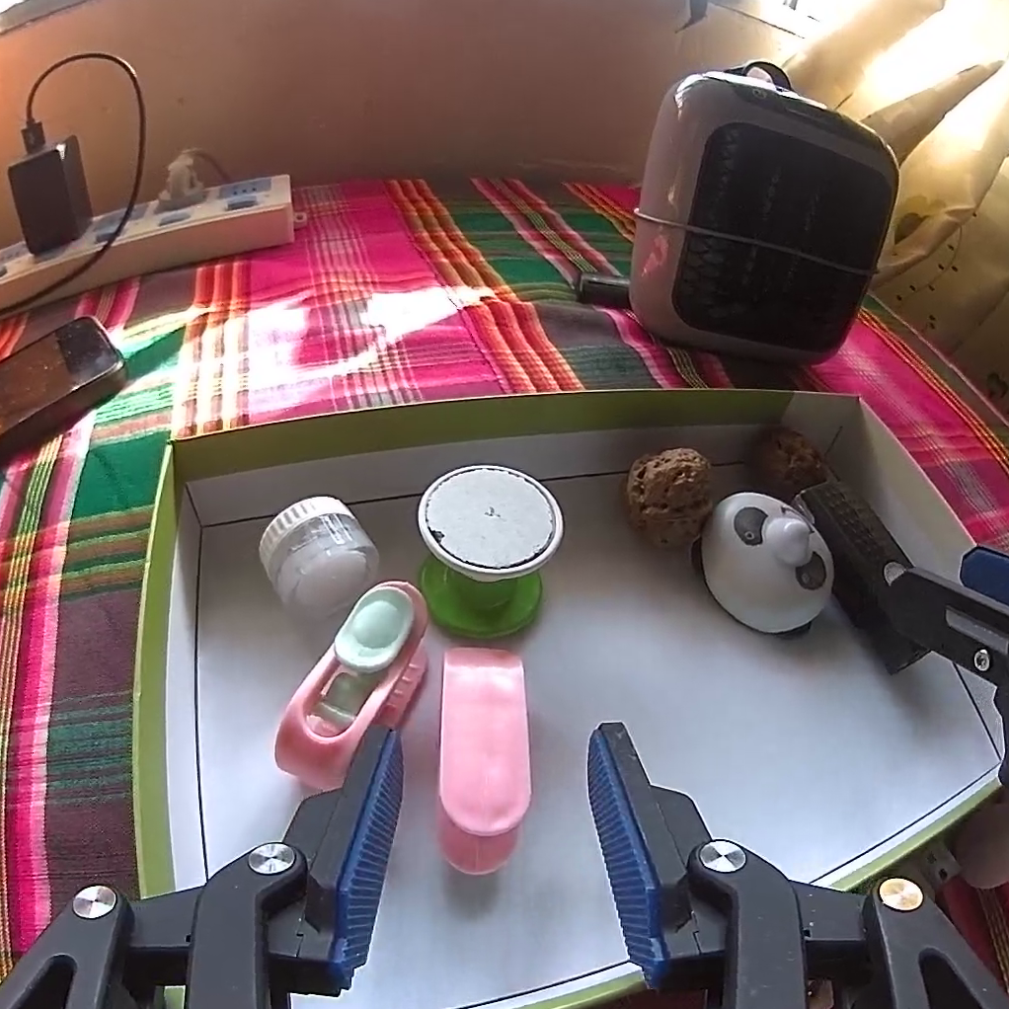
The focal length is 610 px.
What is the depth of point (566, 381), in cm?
23.3
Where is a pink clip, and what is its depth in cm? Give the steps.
Pixel: (481, 755)
Edge pixels: (438, 761), (530, 761)
Apparent span = 530 − 438 = 92 px
True span ≈ 1.8 cm
Distance = focal length × true span ÷ apparent span = 610 × 1.8 ÷ 92 = 11.9 cm
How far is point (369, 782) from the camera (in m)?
0.10
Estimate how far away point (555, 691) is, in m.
0.15
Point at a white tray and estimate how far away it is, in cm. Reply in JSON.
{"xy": [740, 736], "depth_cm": 14.9}
